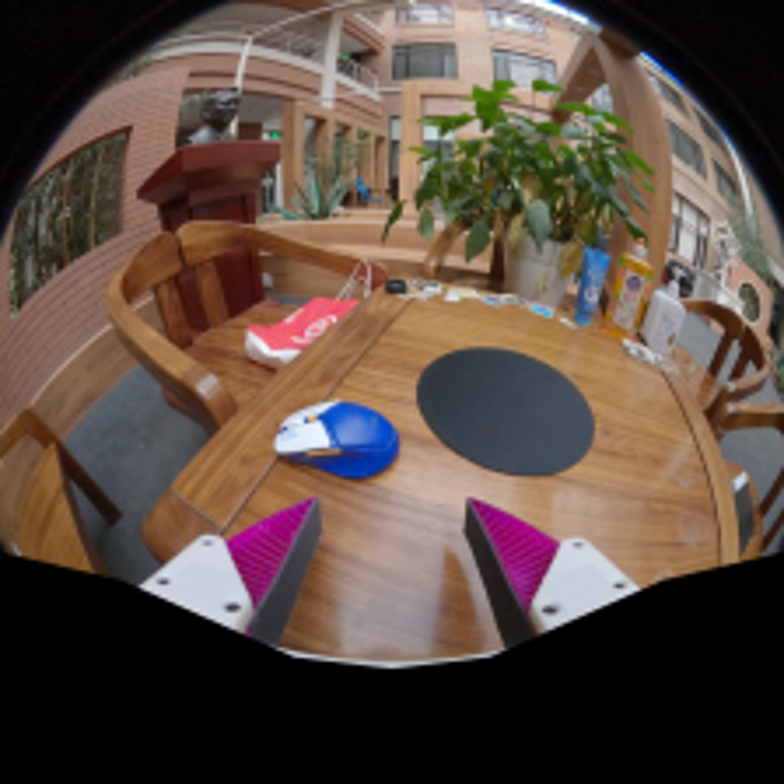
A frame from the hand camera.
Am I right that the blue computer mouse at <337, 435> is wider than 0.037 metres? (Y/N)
Y
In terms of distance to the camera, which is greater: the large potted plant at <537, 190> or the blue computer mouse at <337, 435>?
the large potted plant
